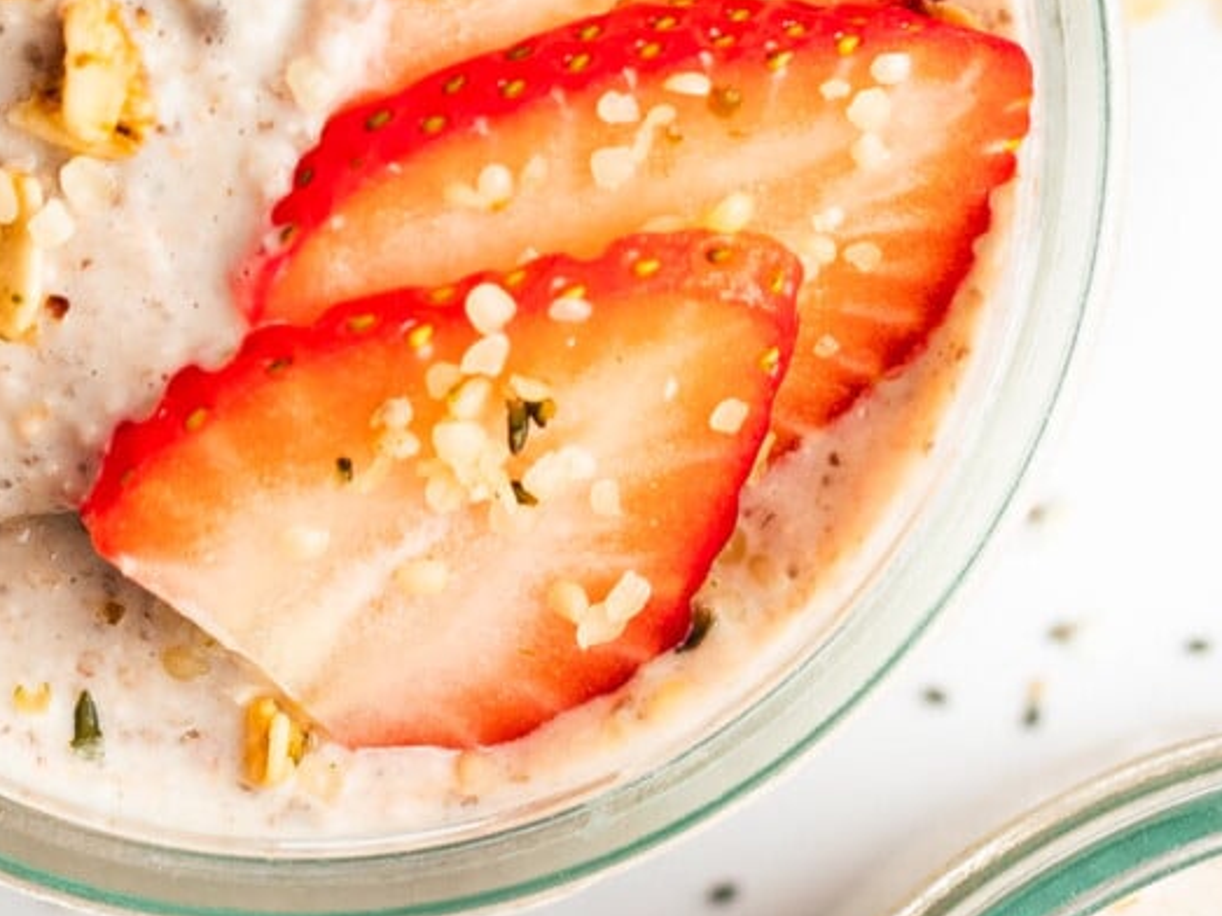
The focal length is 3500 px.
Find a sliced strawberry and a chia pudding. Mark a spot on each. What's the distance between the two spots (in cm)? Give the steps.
Sliced strawberry: at (681, 153), depth ~ 19.1 cm
Chia pudding: at (218, 59), depth ~ 19.1 cm
Offset in the image plane ~ 2.6 cm
Depth offset = 19.1 - 19.1 = 0.0 cm
Straight-line distance = sqrt(offset in the image plane**2 + depth offset**2) = sqrt(2.6**2 + 0.0**2) = 2.6 cm
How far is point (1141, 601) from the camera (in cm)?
22.9
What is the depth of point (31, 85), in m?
0.192
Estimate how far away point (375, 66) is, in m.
0.194
